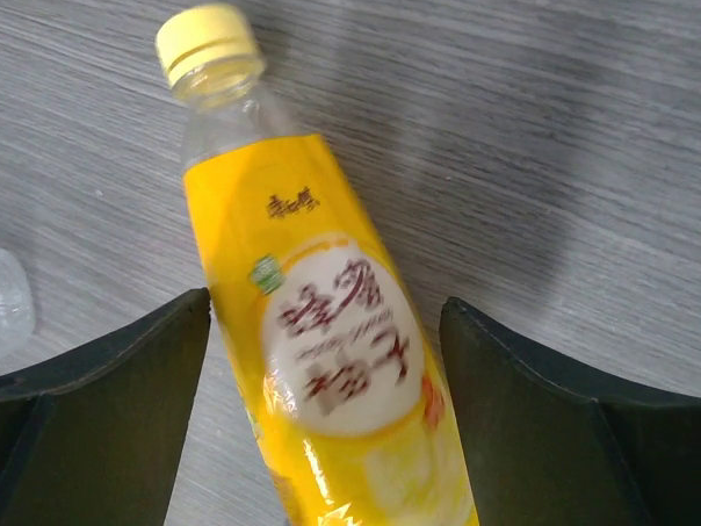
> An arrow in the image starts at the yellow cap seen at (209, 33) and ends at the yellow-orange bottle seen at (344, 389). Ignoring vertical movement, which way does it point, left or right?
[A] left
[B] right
B
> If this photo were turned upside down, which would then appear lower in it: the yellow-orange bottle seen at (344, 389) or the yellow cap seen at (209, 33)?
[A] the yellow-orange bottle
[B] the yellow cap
B
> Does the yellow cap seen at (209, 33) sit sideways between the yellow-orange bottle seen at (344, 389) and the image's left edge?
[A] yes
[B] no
A
